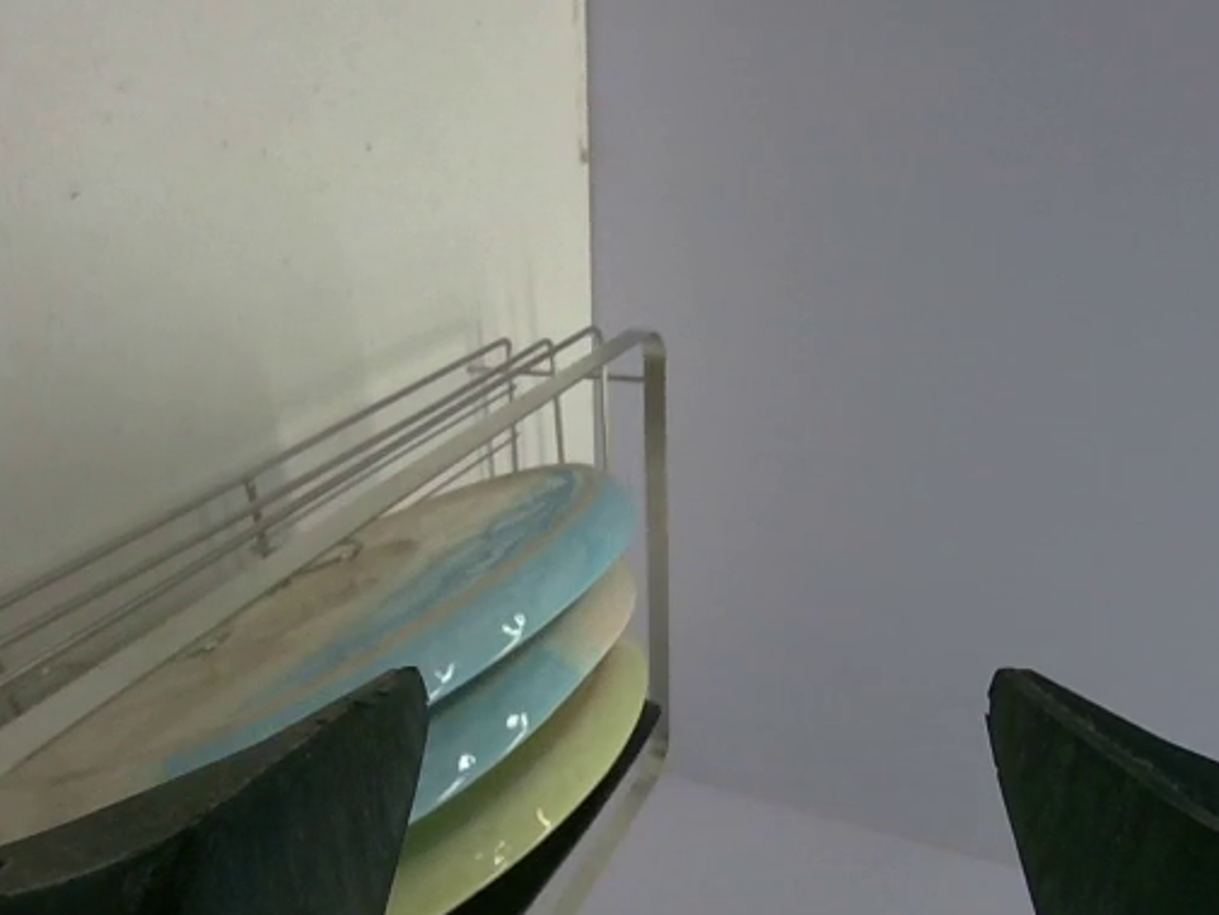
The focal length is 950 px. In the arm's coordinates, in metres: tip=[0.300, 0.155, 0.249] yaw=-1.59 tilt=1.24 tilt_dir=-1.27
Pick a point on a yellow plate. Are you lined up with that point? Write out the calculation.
Yellow plate: at (457, 851)
Where the gripper would land if lowered vertically: left of the picture
Offset right in the picture: about 0.031 m
Offset up in the picture: about -0.102 m
Picture right, in the arm's axes = (cos(yaw), sin(yaw)) = (cos(-1.59), sin(-1.59)) = (-0.019, -1.000)
Picture up, in the arm's axes = (-sin(yaw), cos(yaw)) = (1.000, -0.019)
Move = offset right * picture right + offset up * picture up = 0.031 * (-0.019, -1.000) + (-0.102) * (1.000, -0.019) = (-0.103, -0.029) m
Goal = tip + move = (0.300, 0.155) + (-0.103, -0.029) = (0.197, 0.126) m
Distance to move = sqrt((-0.103)^2 + (-0.029)^2) = 0.107 m
Lined up (within 0.02 m)? 0.107 >= 0.02, so no
